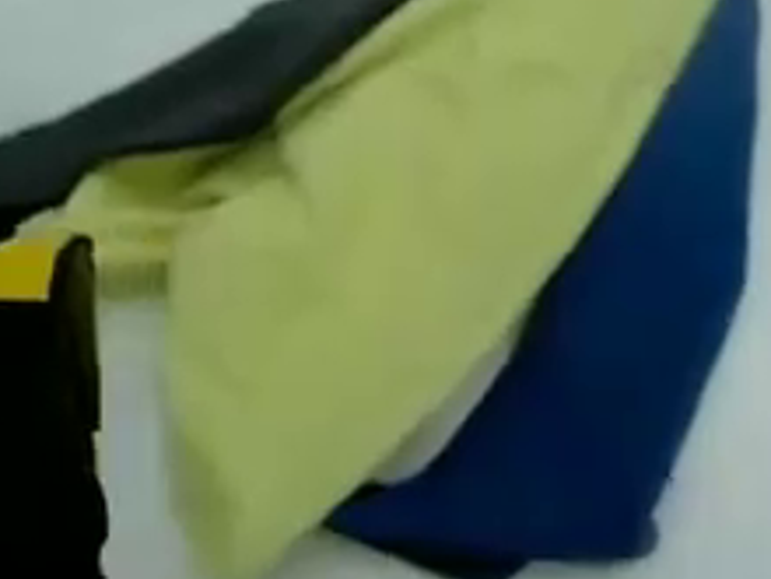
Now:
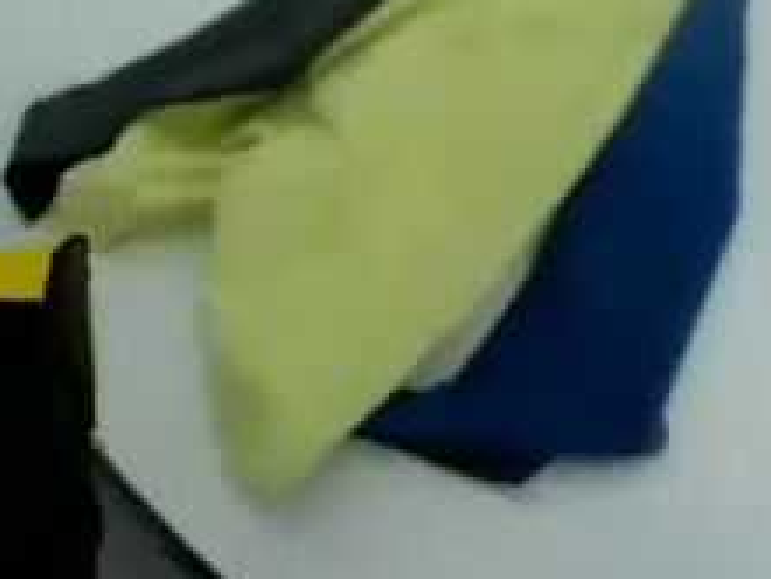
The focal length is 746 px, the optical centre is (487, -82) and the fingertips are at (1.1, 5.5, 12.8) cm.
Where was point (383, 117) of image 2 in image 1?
[358, 171]
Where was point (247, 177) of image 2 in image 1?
[209, 236]
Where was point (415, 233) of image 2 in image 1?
[389, 306]
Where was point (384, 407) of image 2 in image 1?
[353, 499]
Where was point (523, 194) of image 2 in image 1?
[511, 262]
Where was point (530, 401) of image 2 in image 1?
[513, 498]
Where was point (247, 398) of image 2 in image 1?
[209, 479]
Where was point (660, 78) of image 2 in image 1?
[664, 129]
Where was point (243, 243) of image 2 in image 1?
[205, 310]
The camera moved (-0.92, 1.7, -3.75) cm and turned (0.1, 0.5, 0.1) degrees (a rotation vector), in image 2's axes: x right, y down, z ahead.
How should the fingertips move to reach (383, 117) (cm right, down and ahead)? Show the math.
Match in image 1: (358, 171)
Lens distortion: too large to triangulate
Depth by eye ≈ 36.1 cm
Right of the camera ≈ -5.2 cm
Down from the camera ≈ 10.0 cm
From the fingertips = (right, down, depth) - fingertips = (-5.2, 10.0, 36.1) - (1.1, 5.5, 12.8) = (-6.3, 4.5, 23.3) cm
If I closed now, would that point be between the fingertips? no
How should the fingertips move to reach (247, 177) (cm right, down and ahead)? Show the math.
Match in image 1: (209, 236)
Lens distortion: too large to triangulate
Depth by eye ≈ 31.7 cm
Right of the camera ≈ -11.1 cm
Down from the camera ≈ 12.0 cm
From the fingertips = (right, down, depth) - fingertips = (-11.1, 12.0, 31.7) - (1.1, 5.5, 12.8) = (-12.2, 6.5, 18.9) cm
If I closed now, would that point be between the fingertips? no
